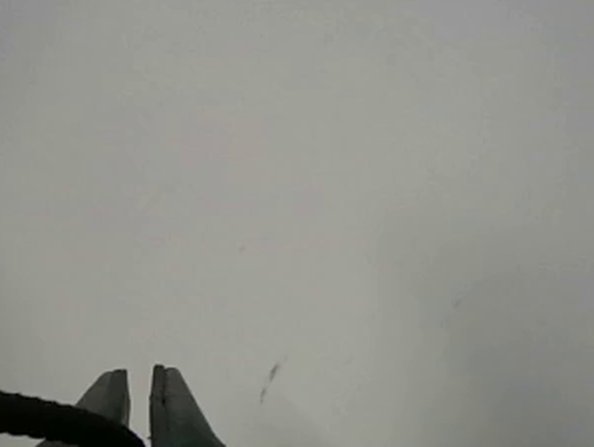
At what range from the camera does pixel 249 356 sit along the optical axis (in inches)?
9.79

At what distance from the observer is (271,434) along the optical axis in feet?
0.762

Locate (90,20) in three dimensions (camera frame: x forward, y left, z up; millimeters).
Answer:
(390, 104, 102)

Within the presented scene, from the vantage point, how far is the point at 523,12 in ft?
0.734

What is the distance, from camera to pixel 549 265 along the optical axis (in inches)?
7.70

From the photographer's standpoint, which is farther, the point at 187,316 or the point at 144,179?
the point at 144,179

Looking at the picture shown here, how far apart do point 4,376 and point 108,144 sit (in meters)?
0.117

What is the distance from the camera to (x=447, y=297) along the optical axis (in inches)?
8.26

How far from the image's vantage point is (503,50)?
0.735 ft

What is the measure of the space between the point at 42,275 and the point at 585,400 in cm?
24.6

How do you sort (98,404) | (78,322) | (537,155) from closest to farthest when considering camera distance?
(98,404)
(537,155)
(78,322)

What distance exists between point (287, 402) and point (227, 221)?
0.236 ft

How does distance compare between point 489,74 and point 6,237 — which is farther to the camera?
point 6,237

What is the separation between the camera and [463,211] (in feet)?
0.707

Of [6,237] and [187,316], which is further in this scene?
[6,237]

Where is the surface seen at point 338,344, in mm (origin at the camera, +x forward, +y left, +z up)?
(227, -11, -35)

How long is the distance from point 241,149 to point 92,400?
17.2 cm

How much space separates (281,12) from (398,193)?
0.097 m

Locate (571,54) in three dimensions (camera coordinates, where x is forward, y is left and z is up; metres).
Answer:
(0.210, -0.067, 0.041)

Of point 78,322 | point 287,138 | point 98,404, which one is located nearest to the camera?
point 98,404

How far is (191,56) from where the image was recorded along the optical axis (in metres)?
0.321

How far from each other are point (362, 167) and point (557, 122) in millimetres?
57

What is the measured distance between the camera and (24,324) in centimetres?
34.6
